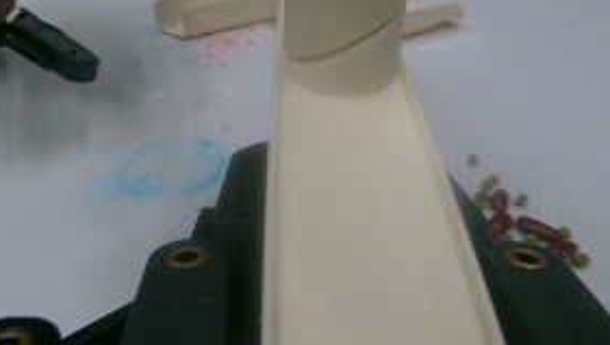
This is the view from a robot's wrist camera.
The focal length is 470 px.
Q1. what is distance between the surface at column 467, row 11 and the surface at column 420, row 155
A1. 0.284 meters

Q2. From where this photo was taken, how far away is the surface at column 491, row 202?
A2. 0.188 meters

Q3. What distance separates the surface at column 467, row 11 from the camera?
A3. 0.335 meters

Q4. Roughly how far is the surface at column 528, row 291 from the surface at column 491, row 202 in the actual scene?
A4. 0.129 meters

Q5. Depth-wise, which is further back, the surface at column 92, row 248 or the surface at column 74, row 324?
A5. the surface at column 92, row 248

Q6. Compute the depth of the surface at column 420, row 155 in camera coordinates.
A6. 0.090 meters

